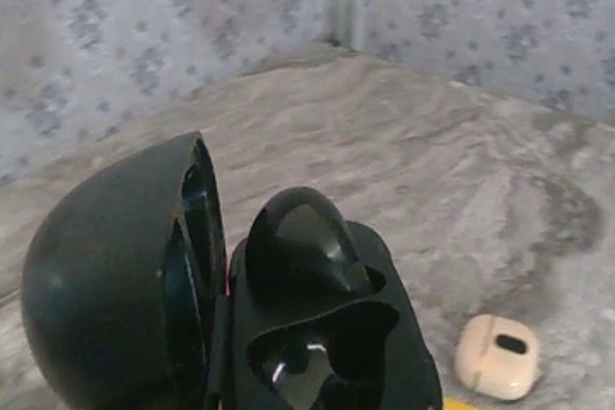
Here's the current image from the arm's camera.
Looking at the earbud at (299, 244) and the lid, what sits nearer the lens is the lid.
